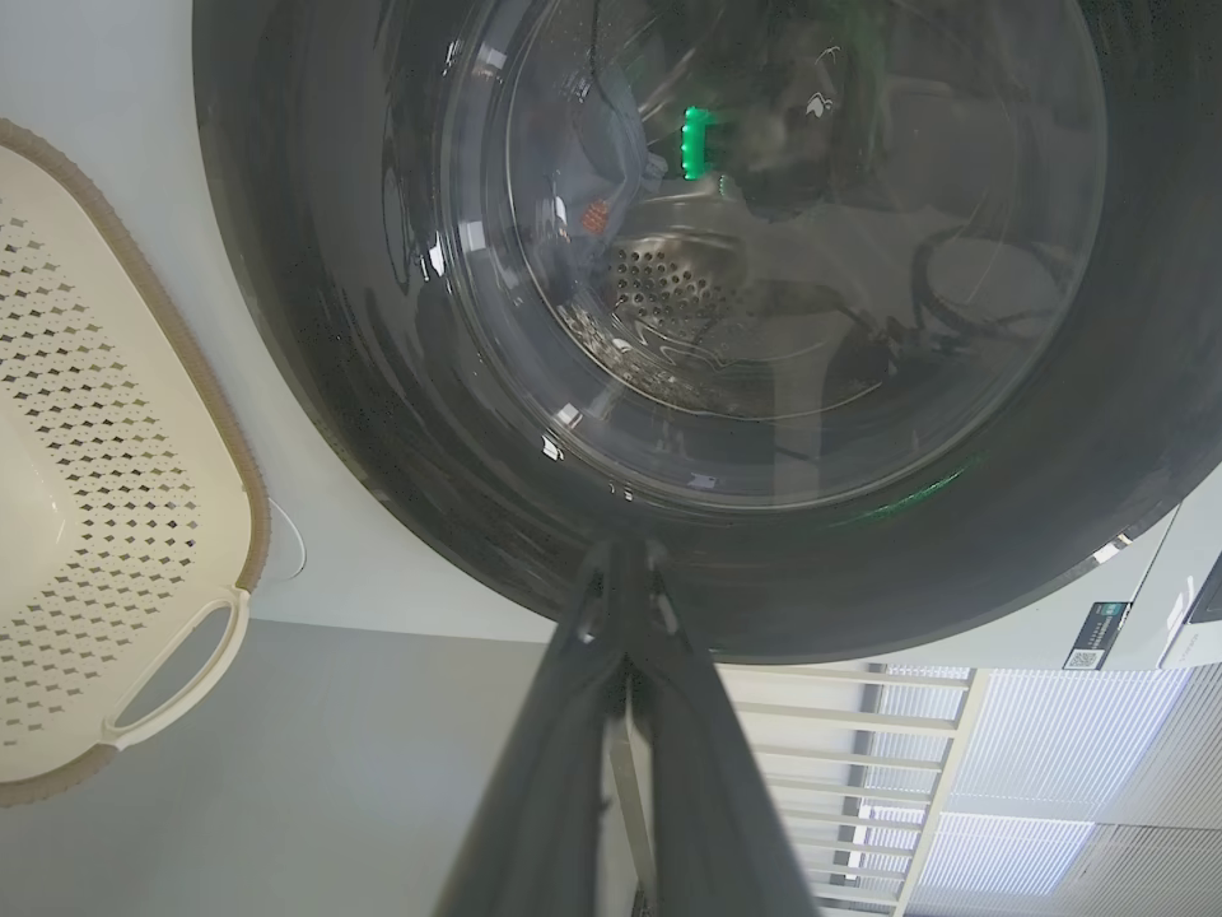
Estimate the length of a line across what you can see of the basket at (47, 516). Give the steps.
Real span ≈ 30.7 cm
Edge pixels: (47, 145), (47, 795)
Span in the image = 795 - 145 = 650 px
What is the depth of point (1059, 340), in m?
0.27
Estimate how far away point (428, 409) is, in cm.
32.2
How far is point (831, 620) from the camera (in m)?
0.34
